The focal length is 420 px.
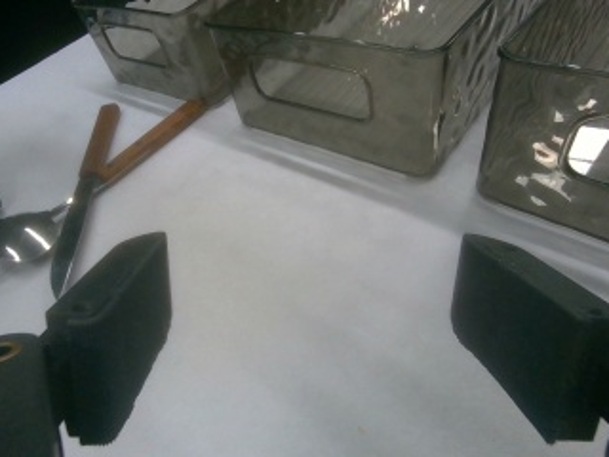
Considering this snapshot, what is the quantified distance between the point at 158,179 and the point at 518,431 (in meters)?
0.244

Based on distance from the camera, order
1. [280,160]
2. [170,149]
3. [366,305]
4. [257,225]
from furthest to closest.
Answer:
[170,149]
[280,160]
[257,225]
[366,305]

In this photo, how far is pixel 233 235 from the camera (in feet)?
0.775

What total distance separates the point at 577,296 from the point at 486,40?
0.610 feet

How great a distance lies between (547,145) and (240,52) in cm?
17.2

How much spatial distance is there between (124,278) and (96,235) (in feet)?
0.686

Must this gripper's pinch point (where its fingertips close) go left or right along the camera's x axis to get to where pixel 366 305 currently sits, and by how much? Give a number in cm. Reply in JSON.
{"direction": "right", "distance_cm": 2.8}

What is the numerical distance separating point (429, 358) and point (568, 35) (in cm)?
19.8

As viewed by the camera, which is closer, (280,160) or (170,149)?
(280,160)

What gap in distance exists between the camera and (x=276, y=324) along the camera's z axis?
19.5cm

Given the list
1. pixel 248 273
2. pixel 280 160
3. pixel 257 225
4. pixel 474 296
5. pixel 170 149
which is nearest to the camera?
pixel 474 296

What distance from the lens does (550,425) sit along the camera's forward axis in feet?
0.244

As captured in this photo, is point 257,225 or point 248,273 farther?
point 257,225

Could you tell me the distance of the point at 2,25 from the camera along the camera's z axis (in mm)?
637

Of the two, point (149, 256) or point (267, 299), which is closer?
point (149, 256)

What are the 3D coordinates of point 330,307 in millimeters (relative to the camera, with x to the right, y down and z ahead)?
(12, 37, 196)

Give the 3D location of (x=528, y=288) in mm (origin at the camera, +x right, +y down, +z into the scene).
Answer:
(40, 11, 77)

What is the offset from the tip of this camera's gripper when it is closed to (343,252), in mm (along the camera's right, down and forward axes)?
(19, 6, 103)

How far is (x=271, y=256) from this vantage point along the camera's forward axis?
8.72 inches

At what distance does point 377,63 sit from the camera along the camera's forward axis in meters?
0.196

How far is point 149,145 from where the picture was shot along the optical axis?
0.299 m

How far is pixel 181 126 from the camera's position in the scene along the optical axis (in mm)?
314

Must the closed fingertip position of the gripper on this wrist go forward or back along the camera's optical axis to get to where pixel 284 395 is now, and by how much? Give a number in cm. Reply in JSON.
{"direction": "forward", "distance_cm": 6.0}

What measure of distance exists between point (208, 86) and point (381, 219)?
18.3 centimetres

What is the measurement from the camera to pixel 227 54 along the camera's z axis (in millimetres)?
256

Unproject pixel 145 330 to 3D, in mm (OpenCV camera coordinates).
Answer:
(-32, 20, 80)

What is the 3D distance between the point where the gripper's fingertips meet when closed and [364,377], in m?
0.085
